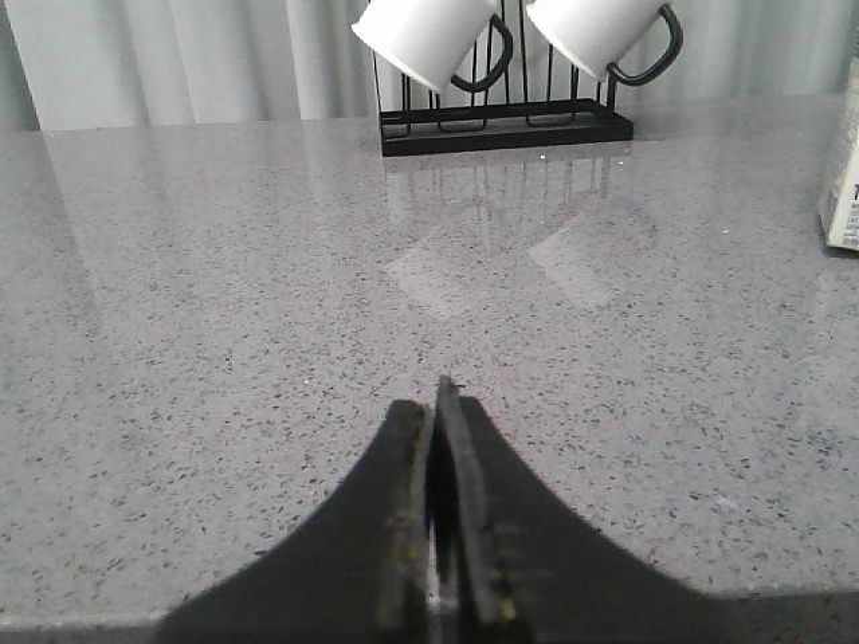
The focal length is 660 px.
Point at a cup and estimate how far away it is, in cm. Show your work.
Pixel: (595, 32)
Edges: (550, 42), (682, 42)
Size in pixels = 682 - 550 = 132 px
Physical size: about 10.3 cm
Depth = focal length * physical size / size in pixels = 660 * 10.3 / 132 = 51.5 cm
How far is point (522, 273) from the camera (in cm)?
35.3
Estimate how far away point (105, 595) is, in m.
0.18
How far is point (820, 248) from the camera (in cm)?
36.3
